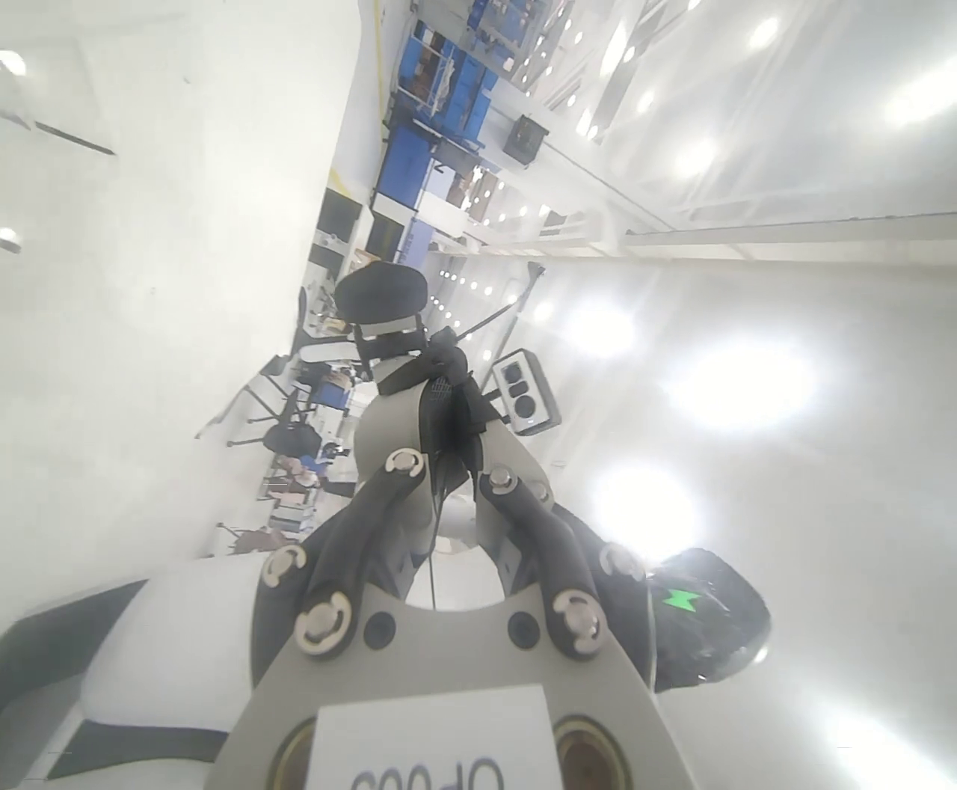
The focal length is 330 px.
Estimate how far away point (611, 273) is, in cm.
545.6
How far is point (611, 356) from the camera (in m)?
5.137
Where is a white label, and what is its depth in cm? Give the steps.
Position in the image: (490, 739)
Endpoints: (315, 737), (552, 737)
Size in pixels = 552 − 315 = 237 px
Physical size ≈ 3.4 cm
Distance from the camera = focal length × physical size ÷ size in pixels = 330 × 3.4 ÷ 237 = 4.7 cm
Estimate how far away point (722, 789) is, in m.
3.149
